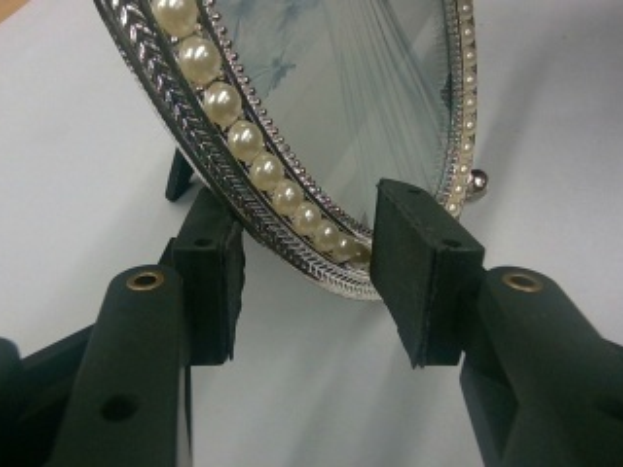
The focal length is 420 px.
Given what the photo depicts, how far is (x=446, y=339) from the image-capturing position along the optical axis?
0.270ft

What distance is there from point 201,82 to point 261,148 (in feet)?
0.053

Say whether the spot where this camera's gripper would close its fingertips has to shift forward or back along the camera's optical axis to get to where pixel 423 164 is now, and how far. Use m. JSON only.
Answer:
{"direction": "forward", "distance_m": 0.031}

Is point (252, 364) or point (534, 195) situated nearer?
point (252, 364)

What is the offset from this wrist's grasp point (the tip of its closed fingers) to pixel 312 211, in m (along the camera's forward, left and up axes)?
(-0.018, -0.003, 0.000)

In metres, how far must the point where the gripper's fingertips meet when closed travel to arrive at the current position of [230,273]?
0.031

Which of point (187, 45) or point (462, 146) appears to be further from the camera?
point (462, 146)

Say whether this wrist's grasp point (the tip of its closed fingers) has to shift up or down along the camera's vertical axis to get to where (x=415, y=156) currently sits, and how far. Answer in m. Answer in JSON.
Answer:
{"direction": "up", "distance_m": 0.019}

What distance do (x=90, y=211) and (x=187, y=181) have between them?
4.9 cm

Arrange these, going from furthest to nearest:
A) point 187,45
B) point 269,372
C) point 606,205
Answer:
point 606,205 → point 269,372 → point 187,45

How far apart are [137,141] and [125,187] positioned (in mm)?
32

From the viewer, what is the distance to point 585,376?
0.057m

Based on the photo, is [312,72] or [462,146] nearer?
[312,72]

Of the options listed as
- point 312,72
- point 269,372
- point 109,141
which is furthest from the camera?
point 109,141

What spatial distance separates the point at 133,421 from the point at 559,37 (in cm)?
26.3

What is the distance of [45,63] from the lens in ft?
0.884

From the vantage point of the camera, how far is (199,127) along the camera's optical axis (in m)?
0.074

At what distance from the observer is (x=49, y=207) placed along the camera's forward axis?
19.8 cm

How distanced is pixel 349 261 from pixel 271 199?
0.028 meters

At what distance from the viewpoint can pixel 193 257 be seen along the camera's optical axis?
0.076 meters

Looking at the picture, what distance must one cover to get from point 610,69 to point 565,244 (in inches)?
4.21

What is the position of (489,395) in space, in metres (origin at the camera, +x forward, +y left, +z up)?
(0.070, -0.028, -0.026)

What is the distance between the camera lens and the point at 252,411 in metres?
0.139

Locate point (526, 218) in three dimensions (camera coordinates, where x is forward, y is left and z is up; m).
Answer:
(0.169, -0.083, 0.006)

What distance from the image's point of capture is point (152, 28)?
0.067 meters

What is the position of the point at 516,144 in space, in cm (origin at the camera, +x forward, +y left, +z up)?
(19.0, -8.9, 3.9)

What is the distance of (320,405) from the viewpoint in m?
0.138
